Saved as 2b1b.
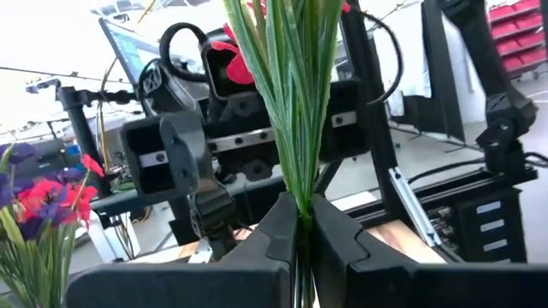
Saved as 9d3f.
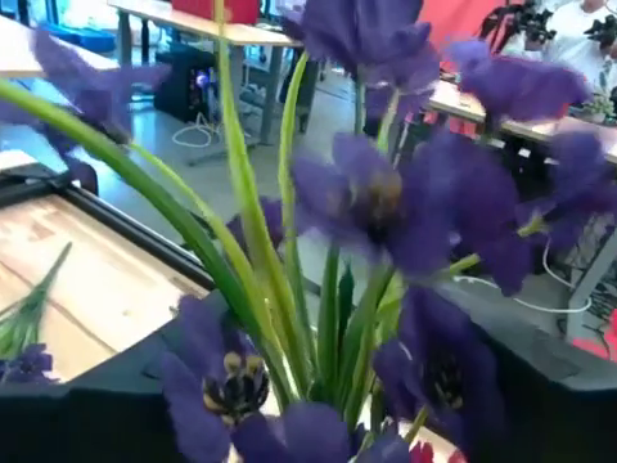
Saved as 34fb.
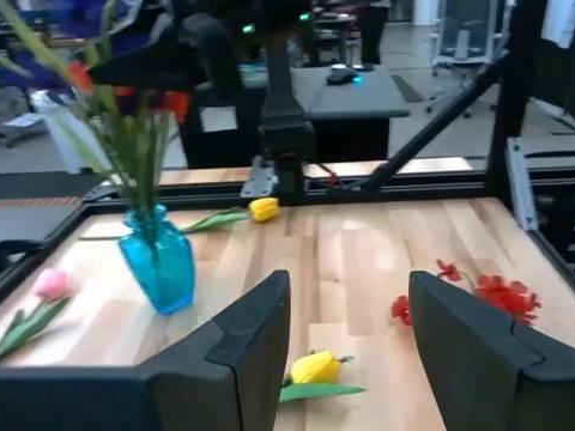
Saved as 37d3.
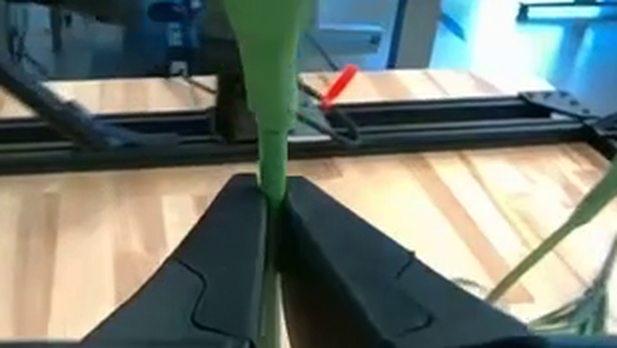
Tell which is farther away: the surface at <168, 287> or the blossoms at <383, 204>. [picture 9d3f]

The surface at <168, 287>.

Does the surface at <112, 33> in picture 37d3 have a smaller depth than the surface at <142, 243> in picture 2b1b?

Yes.

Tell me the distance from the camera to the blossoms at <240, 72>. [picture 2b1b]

22.3 cm.

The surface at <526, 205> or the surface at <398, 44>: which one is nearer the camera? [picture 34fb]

The surface at <526, 205>.

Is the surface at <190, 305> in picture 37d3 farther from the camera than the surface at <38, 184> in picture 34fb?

No.

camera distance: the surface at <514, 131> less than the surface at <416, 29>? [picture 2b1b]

Yes.

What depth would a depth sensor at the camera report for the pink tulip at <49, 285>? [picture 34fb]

51.5 cm.

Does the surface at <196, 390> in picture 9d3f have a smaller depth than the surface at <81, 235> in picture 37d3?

Yes.

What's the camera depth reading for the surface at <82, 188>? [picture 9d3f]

65.5 cm.

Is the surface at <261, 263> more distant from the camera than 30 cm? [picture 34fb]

Yes.

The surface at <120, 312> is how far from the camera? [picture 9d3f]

46.5 cm.

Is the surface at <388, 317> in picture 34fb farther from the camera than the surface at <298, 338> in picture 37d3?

Yes.

